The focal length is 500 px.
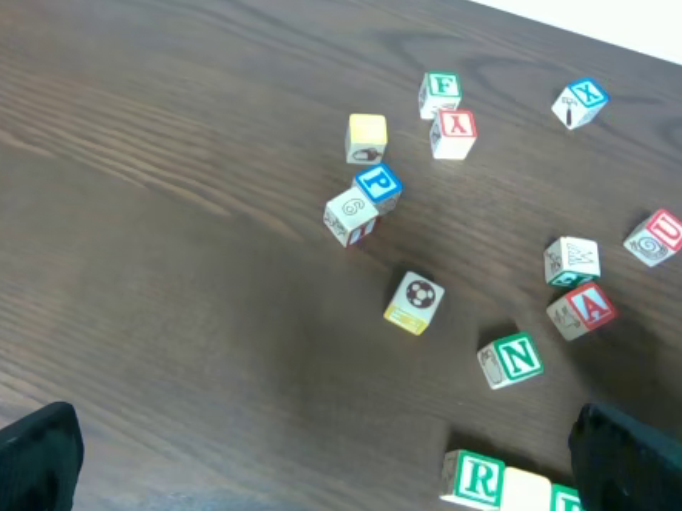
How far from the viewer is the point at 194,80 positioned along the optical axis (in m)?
0.46

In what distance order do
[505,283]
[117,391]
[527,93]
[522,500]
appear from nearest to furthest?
1. [522,500]
2. [117,391]
3. [505,283]
4. [527,93]

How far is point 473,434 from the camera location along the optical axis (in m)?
0.35

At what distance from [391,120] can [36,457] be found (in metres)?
0.43

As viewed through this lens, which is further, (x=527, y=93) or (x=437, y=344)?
(x=527, y=93)

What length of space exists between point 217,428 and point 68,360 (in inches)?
4.52

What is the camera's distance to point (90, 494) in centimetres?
30.5

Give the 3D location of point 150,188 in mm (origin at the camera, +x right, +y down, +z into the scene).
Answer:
(-157, -55, 404)

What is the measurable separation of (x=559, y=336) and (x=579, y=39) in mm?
346

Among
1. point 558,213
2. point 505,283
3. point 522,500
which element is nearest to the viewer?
point 522,500

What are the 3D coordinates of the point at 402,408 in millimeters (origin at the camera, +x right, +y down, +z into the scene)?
(43, 108, 353)

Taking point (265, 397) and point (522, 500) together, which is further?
point (265, 397)

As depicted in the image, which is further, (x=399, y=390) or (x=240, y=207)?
(x=240, y=207)

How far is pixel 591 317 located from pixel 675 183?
0.20m

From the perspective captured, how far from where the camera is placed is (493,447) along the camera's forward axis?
0.35 meters

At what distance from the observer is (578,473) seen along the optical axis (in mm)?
92

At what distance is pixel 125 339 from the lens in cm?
34.9

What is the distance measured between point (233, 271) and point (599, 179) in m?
0.34

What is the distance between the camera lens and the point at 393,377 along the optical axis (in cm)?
36.1

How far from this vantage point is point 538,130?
48.2 cm

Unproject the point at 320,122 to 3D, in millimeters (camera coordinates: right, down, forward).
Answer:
(-19, -121, 455)

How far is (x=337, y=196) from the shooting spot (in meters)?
0.42

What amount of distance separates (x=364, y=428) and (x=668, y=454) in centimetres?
28.7
